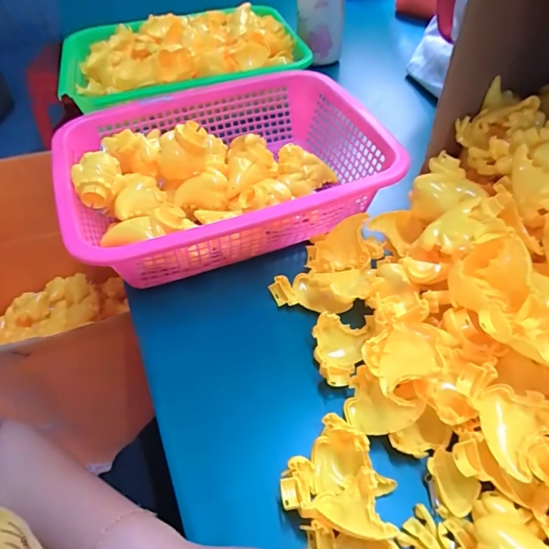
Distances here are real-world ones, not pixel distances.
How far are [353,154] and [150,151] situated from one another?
9.71 inches

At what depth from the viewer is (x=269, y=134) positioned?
61.2 centimetres

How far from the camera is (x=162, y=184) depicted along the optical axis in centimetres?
47.5

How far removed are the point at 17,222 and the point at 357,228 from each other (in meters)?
0.69

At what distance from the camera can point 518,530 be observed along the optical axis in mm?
281

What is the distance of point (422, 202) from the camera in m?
0.42

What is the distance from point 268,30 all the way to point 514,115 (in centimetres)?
43.1

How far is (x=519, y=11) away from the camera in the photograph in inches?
15.31

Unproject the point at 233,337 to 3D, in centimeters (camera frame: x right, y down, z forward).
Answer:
(-4.2, 6.4, 44.4)

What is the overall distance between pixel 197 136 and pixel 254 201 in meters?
0.10

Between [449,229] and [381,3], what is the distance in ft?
2.40

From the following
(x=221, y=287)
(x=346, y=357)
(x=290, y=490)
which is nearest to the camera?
(x=290, y=490)

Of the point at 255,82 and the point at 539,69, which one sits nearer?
the point at 539,69

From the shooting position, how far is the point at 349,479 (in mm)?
325

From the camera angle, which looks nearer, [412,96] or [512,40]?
[512,40]

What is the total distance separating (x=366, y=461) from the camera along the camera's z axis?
1.047ft

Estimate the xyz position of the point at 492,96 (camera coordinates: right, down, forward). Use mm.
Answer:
(229, -187, 456)

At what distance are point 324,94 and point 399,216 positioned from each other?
0.703 ft

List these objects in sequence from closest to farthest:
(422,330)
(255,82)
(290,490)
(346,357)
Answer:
(290,490)
(422,330)
(346,357)
(255,82)

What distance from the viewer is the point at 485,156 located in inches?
16.34

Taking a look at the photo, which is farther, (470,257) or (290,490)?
(470,257)

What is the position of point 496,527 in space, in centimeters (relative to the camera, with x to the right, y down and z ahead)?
(14.4, 16.5, 28.2)

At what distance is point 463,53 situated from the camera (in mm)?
380
